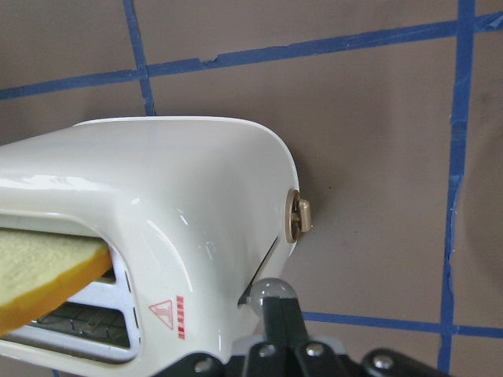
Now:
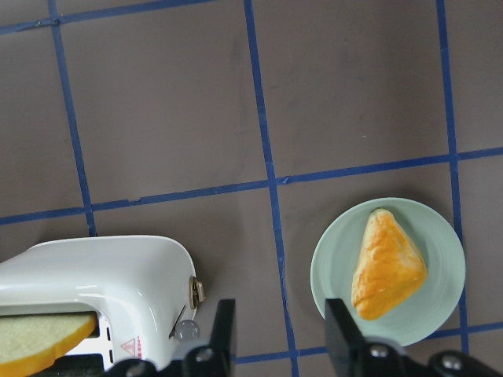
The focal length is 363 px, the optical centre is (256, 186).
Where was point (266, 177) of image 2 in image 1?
[453, 16]
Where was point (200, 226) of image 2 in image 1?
[312, 109]
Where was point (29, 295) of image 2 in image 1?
[1, 196]
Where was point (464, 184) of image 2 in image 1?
out of view
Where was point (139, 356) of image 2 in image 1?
[180, 332]
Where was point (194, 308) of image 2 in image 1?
[293, 241]
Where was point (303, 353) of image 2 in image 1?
[465, 331]
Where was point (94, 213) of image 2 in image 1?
[151, 79]
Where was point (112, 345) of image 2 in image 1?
[135, 303]
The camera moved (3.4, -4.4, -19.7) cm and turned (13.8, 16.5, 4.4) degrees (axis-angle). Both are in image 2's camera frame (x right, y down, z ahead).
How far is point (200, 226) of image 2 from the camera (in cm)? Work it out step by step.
Same point in image 1: (312, 109)
Lens distortion: small
Without the rotation = (312, 109) rotated by (-13.8, -16.5, -4.4) degrees = (204, 198)
Shift in y = 198 - 226 = -28 px
Pixels from centre = 198 - 186 = 12 px
Depth = (focal length * move down - pixels from centre * move ahead) / shift = (363 * (-4.4) - 12 * (-19.7)) / (-28) = (-1597.2 - (-236.4)) / (-28) = -1360.8 / (-28) = 48.6 cm
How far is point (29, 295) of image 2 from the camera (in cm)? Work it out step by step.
Same point in image 1: (1, 196)
Lens distortion: small
Without the rotation = (1, 196) rotated by (-13.8, -16.5, -4.4) degrees = (-218, 338)
Shift in x = -218 - 29 = -247 px
Pixels from centre = -218 - 256 = -474 px
Depth = (focal length * move right - pixels from centre * move ahead) / shift = (363 * 3.4 - (-474) * (-19.7)) / (-247) = (1234.2 - 9337.8) / (-247) = -8103.6 / (-247) = 32.8 cm
